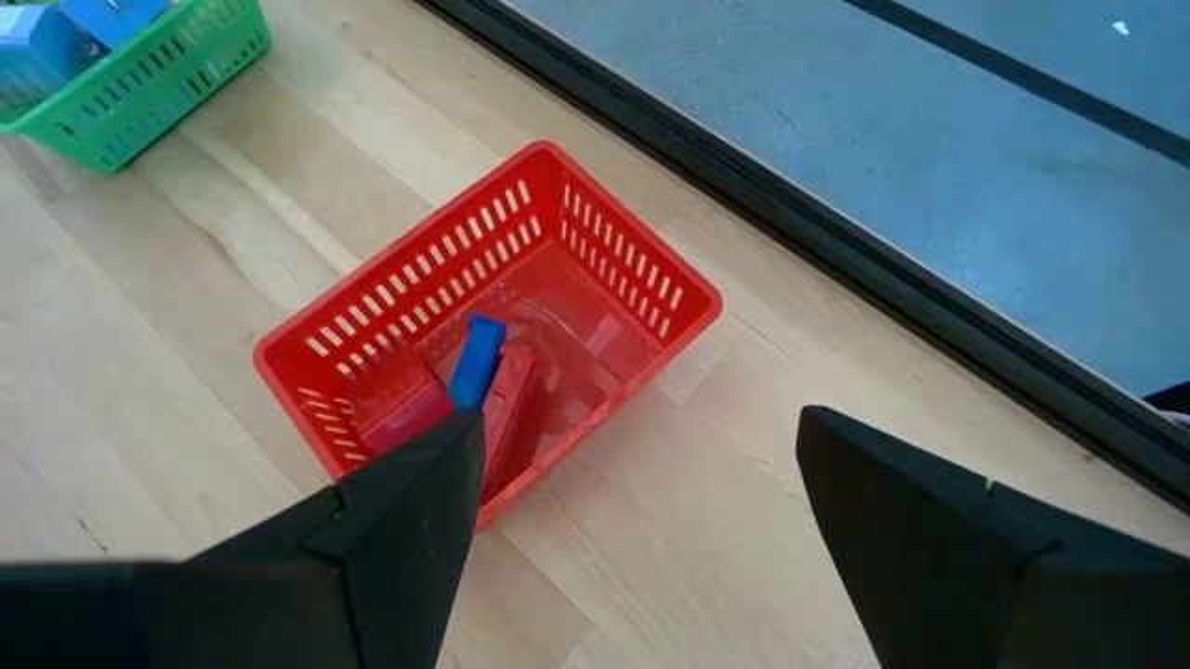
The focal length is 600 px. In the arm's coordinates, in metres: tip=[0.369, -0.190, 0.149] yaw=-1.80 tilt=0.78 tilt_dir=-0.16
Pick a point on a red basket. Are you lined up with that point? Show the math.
Red basket: at (534, 253)
Spot straight below the gripper: (643, 528)
Gap right in the picture ≈ -0.051 m
Gap up in the picture ≈ 0.132 m
Picture right, in the arm's axes = (cos(yaw), sin(yaw)) = (cos(-1.80), sin(-1.80)) = (-0.227, -0.974)
Picture up, in the arm's axes = (-sin(yaw), cos(yaw)) = (0.974, -0.227)
Move = gap right * picture right + gap up * picture up = -0.051 * (-0.227, -0.974) + 0.132 * (0.974, -0.227) = (0.140, 0.020) m
New position = tip + move = (0.369, -0.190) + (0.140, 0.020) = (0.509, -0.170) m
Distance to move = sqrt(0.140^2 + 0.020^2) = 0.141 m
Lined up (within 0.02 m)? 0.141 >= 0.02, so no
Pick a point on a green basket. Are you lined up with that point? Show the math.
Green basket: at (105, 118)
Spot straight below the gripper: (643, 528)
Gap right in the picture ≈ -0.276 m
Gap up in the picture ≈ 0.202 m
Picture right, in the arm's axes = (cos(yaw), sin(yaw)) = (cos(-1.80), sin(-1.80)) = (-0.227, -0.974)
Picture up, in the arm's axes = (-sin(yaw), cos(yaw)) = (0.974, -0.227)
Move = gap right * picture right + gap up * picture up = -0.276 * (-0.227, -0.974) + 0.202 * (0.974, -0.227) = (0.259, 0.223) m
New position = tip + move = (0.369, -0.190) + (0.259, 0.223) = (0.628, 0.033) m
Distance to move = sqrt(0.259^2 + 0.223^2) = 0.342 m
Lined up (within 0.02 m)? 0.342 >= 0.02, so no
